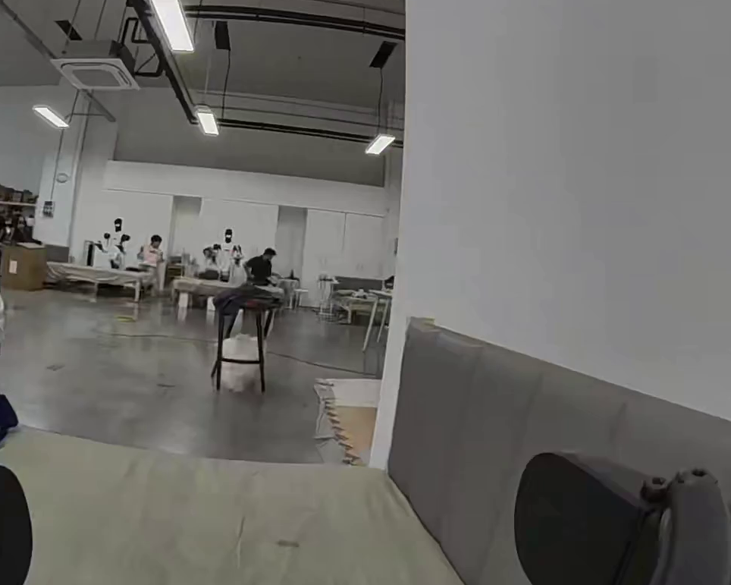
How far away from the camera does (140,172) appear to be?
25.744 ft

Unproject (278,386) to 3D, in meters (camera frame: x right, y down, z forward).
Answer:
(-0.669, 0.756, 3.340)

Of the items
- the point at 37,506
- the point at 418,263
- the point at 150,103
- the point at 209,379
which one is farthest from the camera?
the point at 150,103

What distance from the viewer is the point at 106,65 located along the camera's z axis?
4.307m

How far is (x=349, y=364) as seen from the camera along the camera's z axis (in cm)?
456.6

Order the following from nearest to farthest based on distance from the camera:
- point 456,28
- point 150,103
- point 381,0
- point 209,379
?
point 456,28 < point 209,379 < point 381,0 < point 150,103

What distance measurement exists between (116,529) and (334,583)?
36.5cm

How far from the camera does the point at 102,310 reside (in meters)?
5.442

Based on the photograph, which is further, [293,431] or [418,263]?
[293,431]

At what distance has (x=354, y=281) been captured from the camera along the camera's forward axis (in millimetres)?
9162

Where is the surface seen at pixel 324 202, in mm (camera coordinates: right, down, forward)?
(-834, -1889, 8972)

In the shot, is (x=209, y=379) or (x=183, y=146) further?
(x=183, y=146)

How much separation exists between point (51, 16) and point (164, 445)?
8394mm

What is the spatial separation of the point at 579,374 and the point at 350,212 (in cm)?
885.3

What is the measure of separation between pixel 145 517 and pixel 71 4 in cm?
854.3

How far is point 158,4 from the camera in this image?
3.276 m

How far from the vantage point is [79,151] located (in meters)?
7.616

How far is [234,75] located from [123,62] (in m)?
4.800

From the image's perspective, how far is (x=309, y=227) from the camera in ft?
29.002

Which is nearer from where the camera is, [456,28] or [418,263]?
[456,28]

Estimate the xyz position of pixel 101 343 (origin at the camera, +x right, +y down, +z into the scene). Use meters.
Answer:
(-2.552, 0.556, 3.664)

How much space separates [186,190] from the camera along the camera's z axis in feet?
26.761

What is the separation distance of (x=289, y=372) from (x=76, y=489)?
3.272 meters
